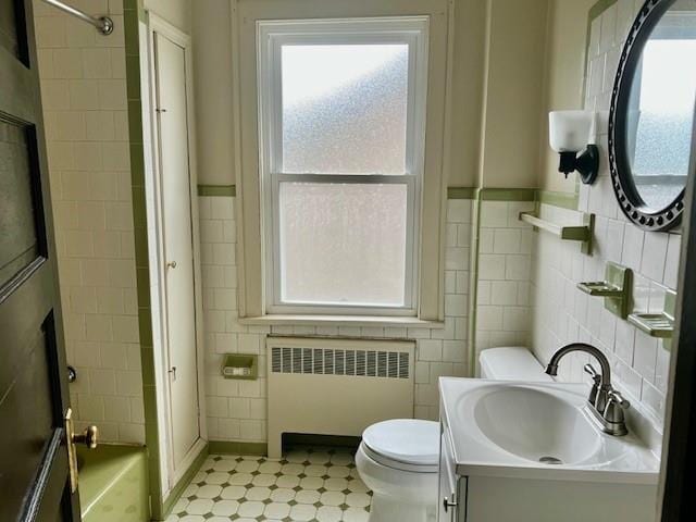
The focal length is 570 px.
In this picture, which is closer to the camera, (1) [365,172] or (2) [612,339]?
(2) [612,339]

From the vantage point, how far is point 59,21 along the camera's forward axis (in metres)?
2.13

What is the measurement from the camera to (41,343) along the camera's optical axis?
97 centimetres

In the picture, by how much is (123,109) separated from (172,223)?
0.53 meters

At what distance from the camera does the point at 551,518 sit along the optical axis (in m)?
1.32

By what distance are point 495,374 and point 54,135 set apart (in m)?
1.96

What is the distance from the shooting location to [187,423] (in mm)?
2713

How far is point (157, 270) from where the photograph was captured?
2.32 metres

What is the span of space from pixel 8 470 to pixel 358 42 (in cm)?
241

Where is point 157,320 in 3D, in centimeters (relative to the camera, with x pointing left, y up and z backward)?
(78, -24, -234)

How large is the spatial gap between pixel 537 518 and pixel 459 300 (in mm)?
1531

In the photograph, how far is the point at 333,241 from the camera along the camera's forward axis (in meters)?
2.89

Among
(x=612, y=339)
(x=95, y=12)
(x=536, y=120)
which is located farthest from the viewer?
(x=536, y=120)

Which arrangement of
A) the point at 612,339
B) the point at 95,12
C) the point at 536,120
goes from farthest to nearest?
1. the point at 536,120
2. the point at 95,12
3. the point at 612,339

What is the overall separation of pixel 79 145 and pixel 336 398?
1.64 m

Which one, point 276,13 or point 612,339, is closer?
point 612,339

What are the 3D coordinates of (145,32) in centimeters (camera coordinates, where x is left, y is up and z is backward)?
(77, 87, -217)

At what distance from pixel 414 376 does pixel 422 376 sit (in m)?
0.04

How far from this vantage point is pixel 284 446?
3.05m

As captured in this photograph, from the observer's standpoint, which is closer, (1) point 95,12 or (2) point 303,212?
(1) point 95,12

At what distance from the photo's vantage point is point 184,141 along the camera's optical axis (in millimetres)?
2623

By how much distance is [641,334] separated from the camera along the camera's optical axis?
4.82ft

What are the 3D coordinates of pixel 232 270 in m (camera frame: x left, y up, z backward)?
(0.58, -0.05, -2.85)
